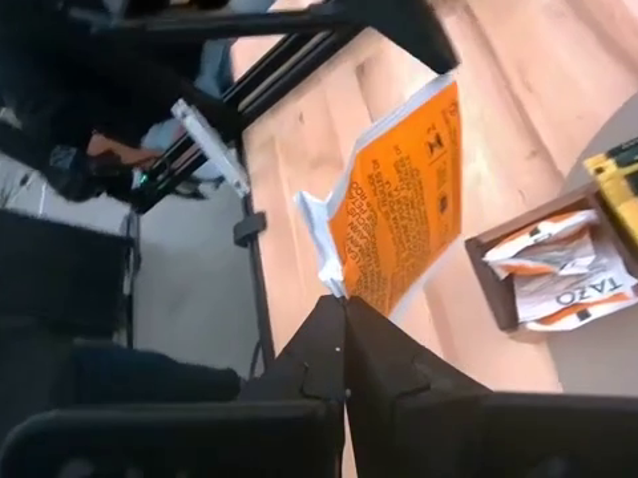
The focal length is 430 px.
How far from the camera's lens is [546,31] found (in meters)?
0.384

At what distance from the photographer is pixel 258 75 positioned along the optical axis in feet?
2.028

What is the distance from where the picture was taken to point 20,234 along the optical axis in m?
1.980

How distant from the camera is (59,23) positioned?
0.444 m

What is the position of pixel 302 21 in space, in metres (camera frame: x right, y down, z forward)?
(-0.020, -0.255, 0.504)

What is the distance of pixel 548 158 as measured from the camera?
14.08 inches

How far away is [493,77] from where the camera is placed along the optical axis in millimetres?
406

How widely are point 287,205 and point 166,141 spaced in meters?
0.329

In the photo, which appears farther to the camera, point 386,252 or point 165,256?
point 165,256

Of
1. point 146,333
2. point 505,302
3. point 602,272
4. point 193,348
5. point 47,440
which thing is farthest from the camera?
point 146,333

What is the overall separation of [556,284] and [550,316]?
0.020 m

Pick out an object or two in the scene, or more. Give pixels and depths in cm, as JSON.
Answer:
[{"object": "orange sachet", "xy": [402, 199], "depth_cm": 12.2}]

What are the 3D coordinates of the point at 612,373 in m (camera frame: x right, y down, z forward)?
(0.197, 0.091, 0.296)

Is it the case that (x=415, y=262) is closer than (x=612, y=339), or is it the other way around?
(x=415, y=262)

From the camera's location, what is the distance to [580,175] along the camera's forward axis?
1.108ft

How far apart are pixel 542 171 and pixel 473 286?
0.356 ft

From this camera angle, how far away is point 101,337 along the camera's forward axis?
7.026ft

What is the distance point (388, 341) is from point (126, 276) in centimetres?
256.0
